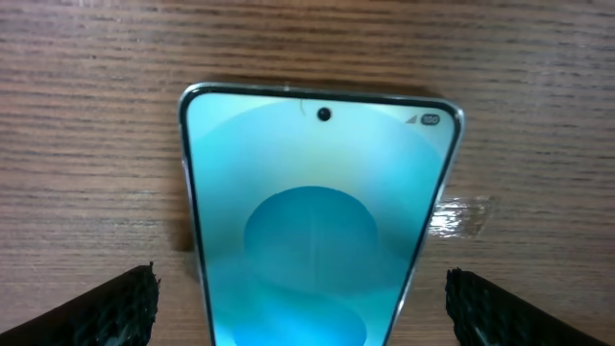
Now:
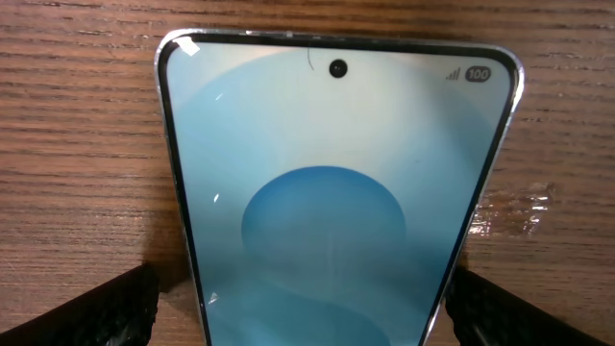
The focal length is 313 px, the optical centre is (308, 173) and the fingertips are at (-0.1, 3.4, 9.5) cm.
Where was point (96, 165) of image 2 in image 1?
[118, 183]
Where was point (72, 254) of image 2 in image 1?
[91, 257]
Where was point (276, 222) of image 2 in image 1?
[272, 230]
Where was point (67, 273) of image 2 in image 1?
[85, 273]
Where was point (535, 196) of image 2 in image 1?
[480, 206]
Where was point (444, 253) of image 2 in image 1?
[407, 254]
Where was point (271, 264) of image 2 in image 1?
[267, 263]
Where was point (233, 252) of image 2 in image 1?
[236, 254]
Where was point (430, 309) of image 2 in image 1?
[399, 297]
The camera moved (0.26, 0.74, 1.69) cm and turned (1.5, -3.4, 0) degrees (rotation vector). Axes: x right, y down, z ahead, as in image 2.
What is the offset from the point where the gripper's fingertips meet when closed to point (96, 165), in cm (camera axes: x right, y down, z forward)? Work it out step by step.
Same point in image 1: (118, 183)
Lens distortion: small
With the camera's turn undone = (118, 183) rotated by (-1.5, 3.4, 0) degrees = (142, 191)
Parallax in x = 142 - 96 = 46 px
Pixels from centre = 142 - 308 = -166 px
Depth = (focal length * move right - pixels from centre * move ahead) / parallax = (313 * 0.26 - (-166) * 1.69) / 46 = (81.38 - (-280.54)) / 46 = 361.92 / 46 = 7.9 cm
Right of the camera = (x - centre x) * depth / focal length = (96 - 308) * 7.9 / 313 = -5.4 cm
Down from the camera = (y - centre y) * depth / focal length = (165 - 173) * 7.9 / 313 = -0.2 cm
Offset = (right, down, depth) - fingertips = (-5.4, -0.2, 7.9) - (-0.1, 3.4, 9.5) = (-5.3, -3.6, -1.6) cm
Between the fingers? no
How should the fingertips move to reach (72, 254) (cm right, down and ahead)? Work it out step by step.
Same point in image 1: (91, 257)
Lens distortion: small
With the camera's turn undone = (91, 257) rotated by (-1.5, 3.4, 0) degrees = (116, 262)
Parallax in x = 116 - 72 = 44 px
Pixels from centre = 116 - 308 = -192 px
Depth = (focal length * move right - pixels from centre * move ahead) / parallax = (313 * 0.26 - (-192) * 1.69) / 44 = (81.38 - (-324.48)) / 44 = 405.86 / 44 = 9.2 cm
Right of the camera = (x - centre x) * depth / focal length = (72 - 308) * 9.2 / 313 = -6.9 cm
Down from the camera = (y - centre y) * depth / focal length = (254 - 173) * 9.2 / 313 = 2.4 cm
Offset = (right, down, depth) - fingertips = (-6.9, 2.4, 9.2) - (-0.1, 3.4, 9.5) = (-6.8, -1.0, -0.3) cm
Between the fingers? no
